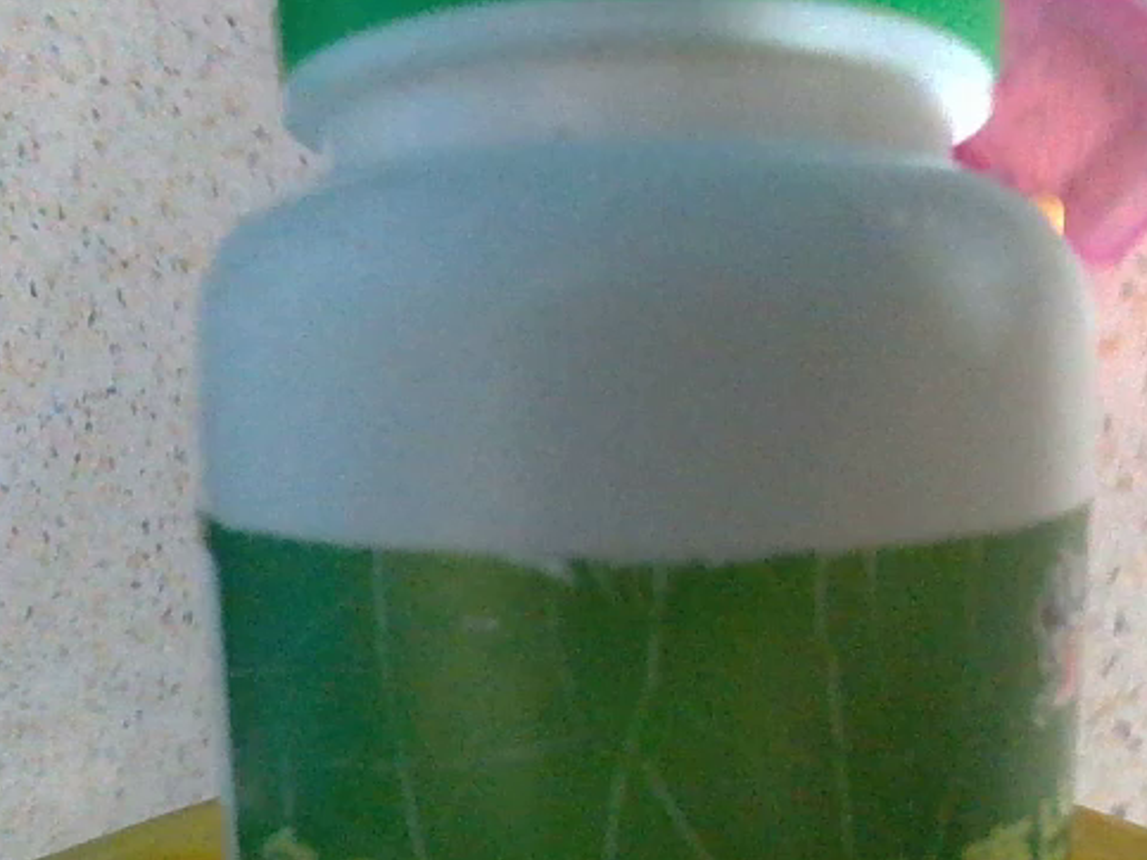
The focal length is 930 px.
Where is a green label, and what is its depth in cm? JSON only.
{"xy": [573, 799], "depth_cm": 4.3}
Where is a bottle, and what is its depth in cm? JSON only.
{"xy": [647, 402], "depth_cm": 4.2}
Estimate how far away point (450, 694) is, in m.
0.044
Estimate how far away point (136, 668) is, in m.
0.247
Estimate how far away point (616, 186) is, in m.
0.044
